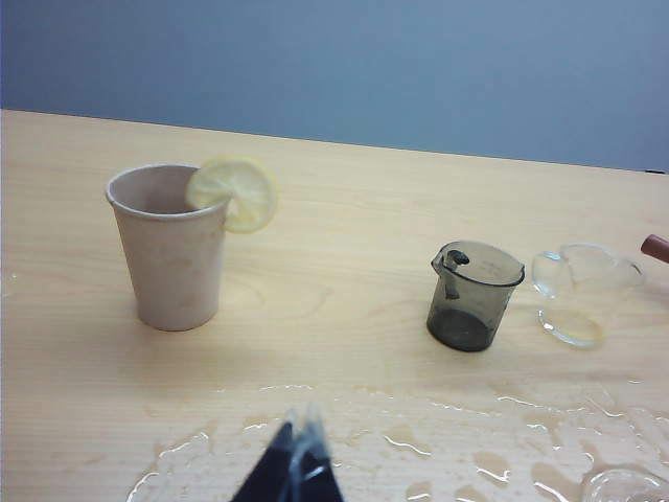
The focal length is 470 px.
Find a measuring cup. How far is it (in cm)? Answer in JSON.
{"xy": [484, 292], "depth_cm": 31.0}
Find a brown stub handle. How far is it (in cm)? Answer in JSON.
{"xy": [653, 246], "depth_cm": 44.3}
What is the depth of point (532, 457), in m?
0.271
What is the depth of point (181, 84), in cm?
66.5
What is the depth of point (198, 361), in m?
0.301
